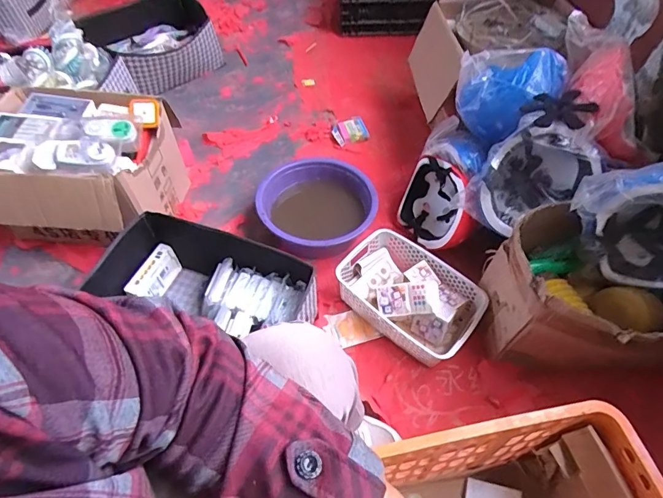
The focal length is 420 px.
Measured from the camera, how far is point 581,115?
0.774 m

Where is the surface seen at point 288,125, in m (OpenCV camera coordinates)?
(-0.141, -0.410, 1.376)

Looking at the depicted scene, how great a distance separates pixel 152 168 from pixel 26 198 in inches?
10.52

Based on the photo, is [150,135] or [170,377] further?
[150,135]

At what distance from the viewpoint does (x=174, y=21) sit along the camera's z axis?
5.270 ft

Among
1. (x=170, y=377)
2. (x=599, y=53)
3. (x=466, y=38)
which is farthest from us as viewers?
(x=466, y=38)

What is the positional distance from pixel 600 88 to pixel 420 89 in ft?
1.744

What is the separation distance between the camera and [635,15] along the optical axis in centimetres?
94.1

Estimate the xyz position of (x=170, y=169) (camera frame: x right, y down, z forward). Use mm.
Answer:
(-411, -204, 1065)

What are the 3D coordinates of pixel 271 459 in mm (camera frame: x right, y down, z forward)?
(-41, 143, 282)

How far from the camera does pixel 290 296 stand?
877 millimetres

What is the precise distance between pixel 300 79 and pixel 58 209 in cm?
99.0

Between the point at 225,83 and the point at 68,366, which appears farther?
the point at 225,83

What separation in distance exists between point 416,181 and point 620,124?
44.3 centimetres

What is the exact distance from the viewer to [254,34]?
178.7 cm

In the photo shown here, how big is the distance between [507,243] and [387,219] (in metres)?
0.439

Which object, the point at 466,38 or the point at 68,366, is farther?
the point at 466,38

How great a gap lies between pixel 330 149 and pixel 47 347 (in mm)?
1154

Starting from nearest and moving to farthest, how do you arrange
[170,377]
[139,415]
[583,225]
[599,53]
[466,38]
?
[139,415]
[170,377]
[583,225]
[599,53]
[466,38]

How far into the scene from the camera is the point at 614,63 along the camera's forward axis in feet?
2.470

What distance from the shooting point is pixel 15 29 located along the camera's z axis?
6.466ft

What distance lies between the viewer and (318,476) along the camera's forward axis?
0.277 metres

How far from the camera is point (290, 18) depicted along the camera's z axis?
1.833 m
